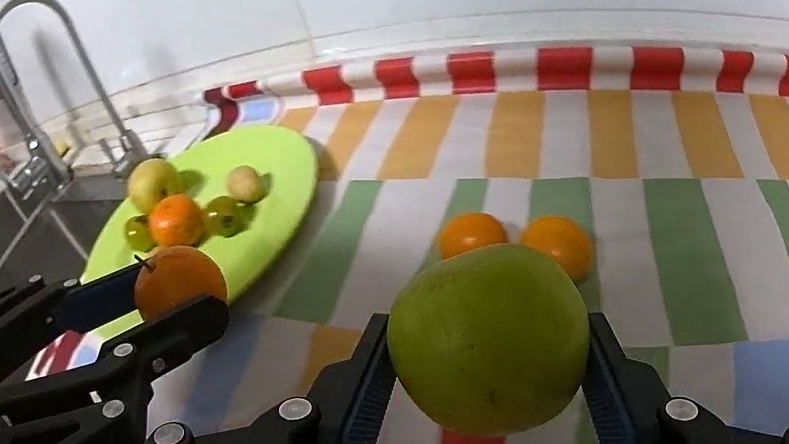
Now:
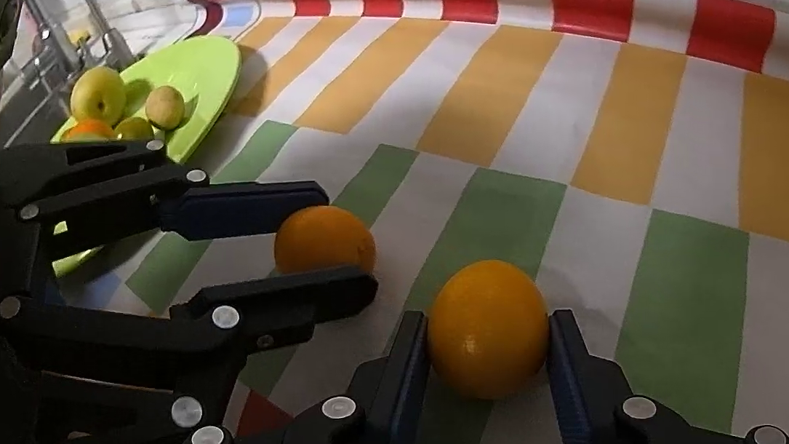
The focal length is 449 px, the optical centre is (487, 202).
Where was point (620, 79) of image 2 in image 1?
[594, 113]
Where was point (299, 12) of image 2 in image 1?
[324, 101]
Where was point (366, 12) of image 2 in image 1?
[388, 95]
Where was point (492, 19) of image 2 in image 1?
[492, 89]
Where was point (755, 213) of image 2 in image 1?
[700, 169]
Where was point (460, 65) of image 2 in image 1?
[485, 122]
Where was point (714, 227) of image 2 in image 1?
[679, 180]
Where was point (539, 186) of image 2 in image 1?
[573, 182]
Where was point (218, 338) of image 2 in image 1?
on the gripper
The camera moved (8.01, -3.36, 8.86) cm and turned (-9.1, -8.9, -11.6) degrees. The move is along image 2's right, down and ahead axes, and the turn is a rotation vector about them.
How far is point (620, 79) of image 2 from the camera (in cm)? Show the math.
In image 1: (594, 113)
Lens distortion: too large to triangulate
Estimated depth ≈ 20.5 cm
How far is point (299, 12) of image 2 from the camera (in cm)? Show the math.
In image 1: (324, 101)
Lens distortion: too large to triangulate
Estimated depth ≈ 30.2 cm
